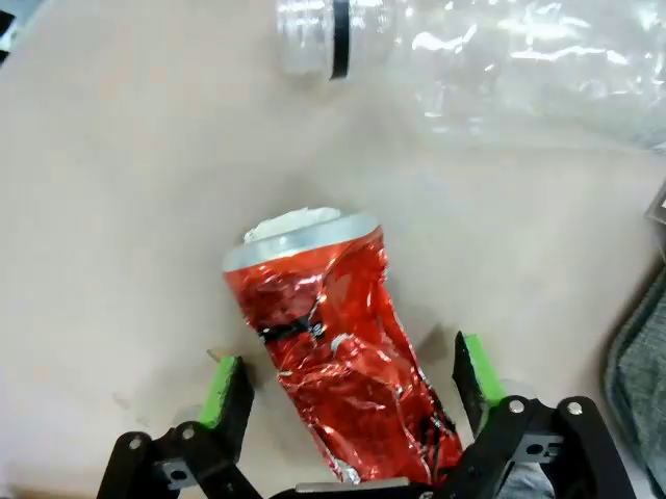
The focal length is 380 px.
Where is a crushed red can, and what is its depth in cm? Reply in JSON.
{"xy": [306, 285], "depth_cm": 10.4}
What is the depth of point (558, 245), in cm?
15.1
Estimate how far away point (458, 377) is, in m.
0.138
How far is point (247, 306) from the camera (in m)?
0.108
